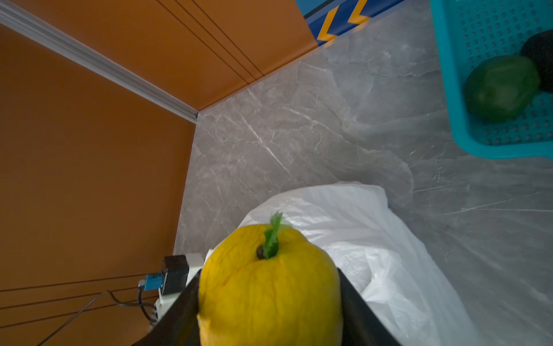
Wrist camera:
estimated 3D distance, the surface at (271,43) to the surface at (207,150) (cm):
41
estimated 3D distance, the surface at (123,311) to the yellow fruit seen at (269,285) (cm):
82
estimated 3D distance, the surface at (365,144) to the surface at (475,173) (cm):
16
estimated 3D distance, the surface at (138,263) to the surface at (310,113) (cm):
72
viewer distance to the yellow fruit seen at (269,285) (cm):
7
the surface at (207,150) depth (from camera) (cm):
74
